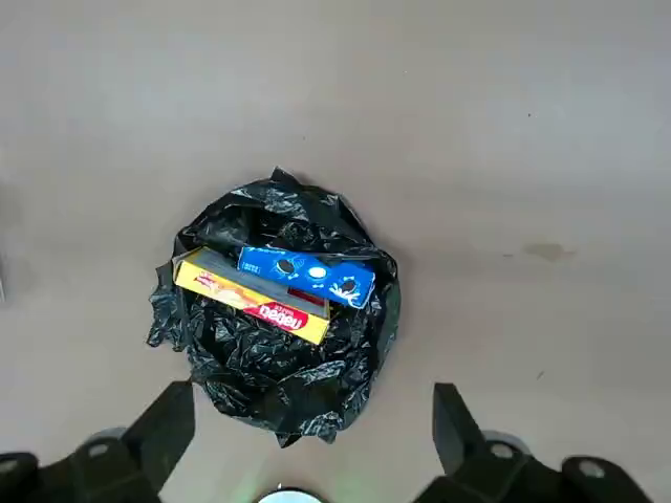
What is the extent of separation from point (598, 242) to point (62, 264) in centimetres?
78.1

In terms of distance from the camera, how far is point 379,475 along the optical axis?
698mm

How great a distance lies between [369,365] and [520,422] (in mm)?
293

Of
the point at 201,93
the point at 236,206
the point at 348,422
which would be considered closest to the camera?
the point at 236,206

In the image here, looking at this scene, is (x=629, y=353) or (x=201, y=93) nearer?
(x=201, y=93)

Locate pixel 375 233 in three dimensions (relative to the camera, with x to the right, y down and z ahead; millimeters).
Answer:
(55, -34, 579)

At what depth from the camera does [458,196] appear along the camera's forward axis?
564mm

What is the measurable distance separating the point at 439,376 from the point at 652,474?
16.66 inches

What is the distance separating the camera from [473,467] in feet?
0.294

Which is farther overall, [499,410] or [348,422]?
[499,410]

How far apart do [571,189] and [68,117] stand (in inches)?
27.15

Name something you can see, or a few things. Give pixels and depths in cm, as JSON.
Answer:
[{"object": "black bag", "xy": [282, 366], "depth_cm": 63.0}]

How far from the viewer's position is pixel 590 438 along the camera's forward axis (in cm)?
67.5

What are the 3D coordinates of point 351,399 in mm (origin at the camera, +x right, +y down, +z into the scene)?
(21, 205, 584)

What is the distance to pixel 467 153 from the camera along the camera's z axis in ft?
1.799

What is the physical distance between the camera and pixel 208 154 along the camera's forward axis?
549 mm

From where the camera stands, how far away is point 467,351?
0.631 meters

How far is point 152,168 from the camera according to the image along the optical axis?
55.5 cm
